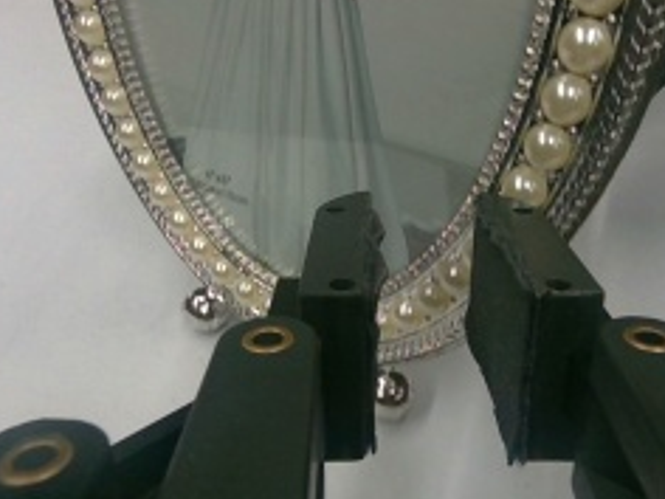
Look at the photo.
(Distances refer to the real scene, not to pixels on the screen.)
The spot at <21, 348> and the spot at <336, 43> sit about 124 millimeters from each other.
The spot at <294, 427> lies at a distance from the spot at <542, 288> of about 37 millimeters.
In this image, the depth of the spot at <542, 288> is roughly 77 millimeters.
Of the spot at <21, 348> and the spot at <294, 427>, the more remote from the camera is the spot at <21, 348>.
